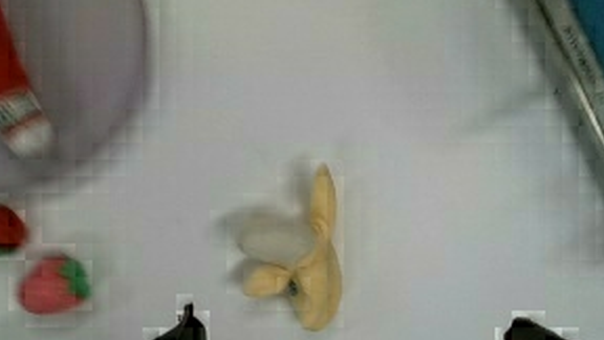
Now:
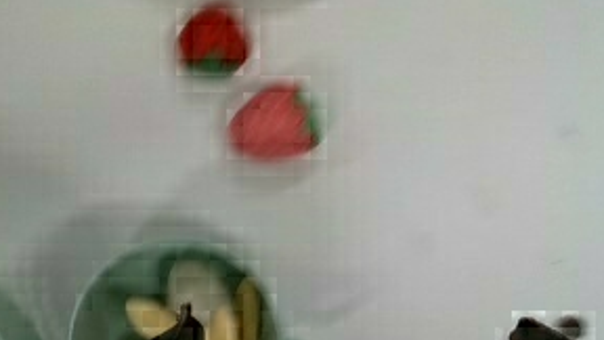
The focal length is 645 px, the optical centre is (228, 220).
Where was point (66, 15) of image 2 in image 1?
out of view
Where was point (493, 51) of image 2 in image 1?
out of view
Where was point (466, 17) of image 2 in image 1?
out of view
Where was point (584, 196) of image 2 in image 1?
out of view
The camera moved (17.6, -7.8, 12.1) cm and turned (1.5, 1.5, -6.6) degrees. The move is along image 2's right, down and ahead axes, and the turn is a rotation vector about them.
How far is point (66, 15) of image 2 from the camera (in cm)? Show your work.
Same point in image 1: out of view, so can't triangulate
Estimated depth ≈ 42.6 cm
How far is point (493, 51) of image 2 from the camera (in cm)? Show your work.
Same point in image 1: out of view, so can't triangulate
Estimated depth ≈ 42.5 cm
